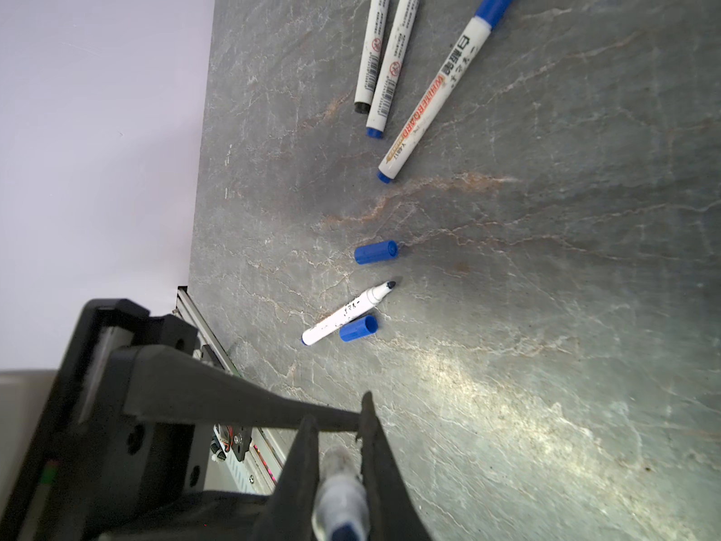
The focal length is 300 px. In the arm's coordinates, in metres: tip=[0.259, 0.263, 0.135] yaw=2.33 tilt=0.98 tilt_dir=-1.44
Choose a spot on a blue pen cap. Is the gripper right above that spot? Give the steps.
Blue pen cap: at (379, 251)
Where the gripper would land: (498, 360)
Offset right in the image: about -0.079 m
Offset up in the image: about 0.062 m
Image right, in the arm's axes = (cos(yaw), sin(yaw)) = (cos(2.33), sin(2.33)) = (-0.688, 0.725)
Image up, in the arm's axes = (-sin(yaw), cos(yaw)) = (-0.725, -0.688)
Move = offset right * image right + offset up * image up = -0.079 * (-0.688, 0.725) + 0.062 * (-0.725, -0.688) = (0.009, -0.100) m
Target = tip + move = (0.259, 0.263) + (0.009, -0.100) = (0.268, 0.163) m
Length of the move = sqrt(0.009^2 + (-0.100)^2) = 0.100 m
Lined up (within 0.02 m)? 0.100 >= 0.02, so no
